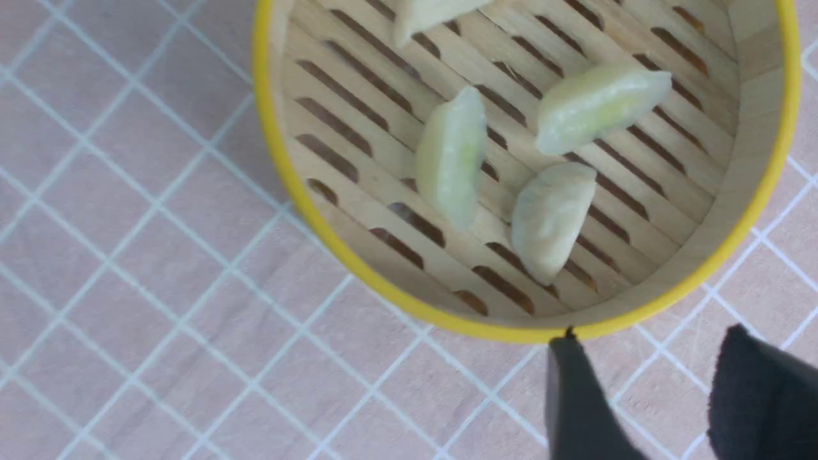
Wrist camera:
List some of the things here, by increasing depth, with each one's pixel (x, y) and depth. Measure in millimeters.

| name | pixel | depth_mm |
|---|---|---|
| pale green dumpling | [450, 155] | 251 |
| pale green dumpling | [579, 110] | 251 |
| white dumpling | [549, 213] | 257 |
| yellow bamboo steamer basket | [344, 110] | 270 |

